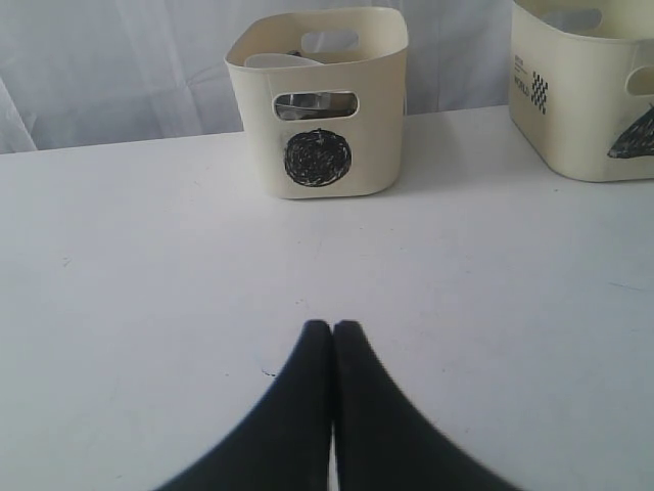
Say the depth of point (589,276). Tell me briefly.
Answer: From the viewpoint of this photo, point (589,276) is 39 centimetres away.
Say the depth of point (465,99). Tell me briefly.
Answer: From the viewpoint of this photo, point (465,99) is 77 centimetres away.
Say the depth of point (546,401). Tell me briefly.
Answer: From the viewpoint of this photo, point (546,401) is 30 centimetres away.
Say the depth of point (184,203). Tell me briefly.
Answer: From the viewpoint of this photo, point (184,203) is 55 centimetres away.
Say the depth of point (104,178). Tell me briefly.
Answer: From the viewpoint of this photo, point (104,178) is 63 centimetres away.
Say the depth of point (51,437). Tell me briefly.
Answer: From the viewpoint of this photo, point (51,437) is 31 centimetres away.
